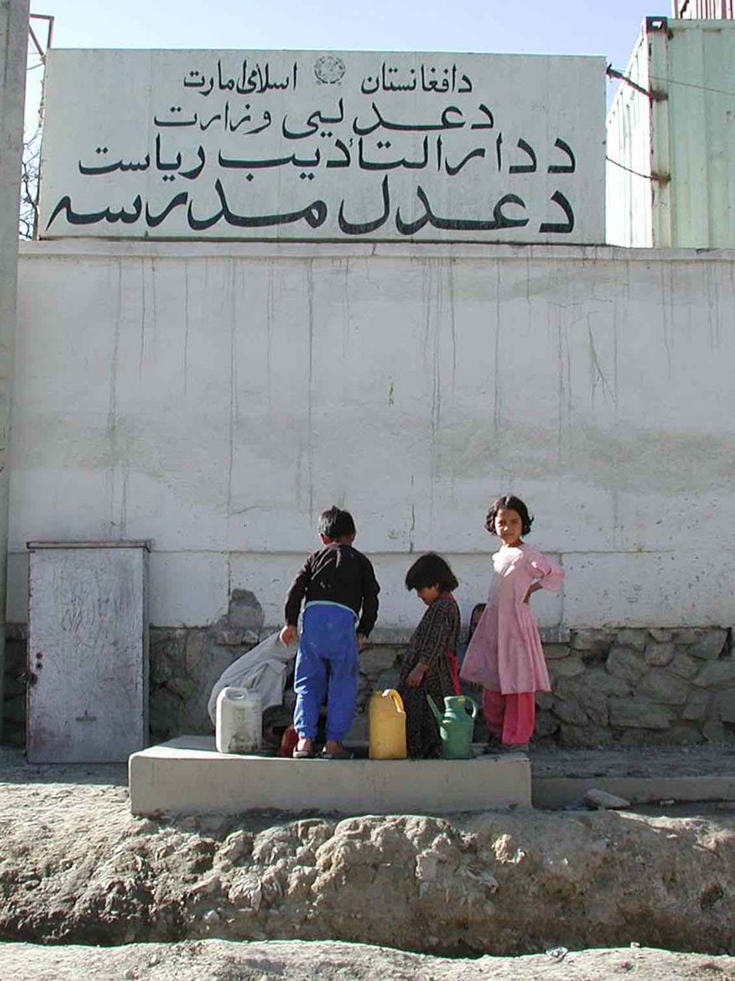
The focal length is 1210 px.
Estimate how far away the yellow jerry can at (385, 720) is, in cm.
544.1
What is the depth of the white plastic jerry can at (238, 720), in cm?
557.4
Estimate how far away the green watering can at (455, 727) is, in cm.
544.5
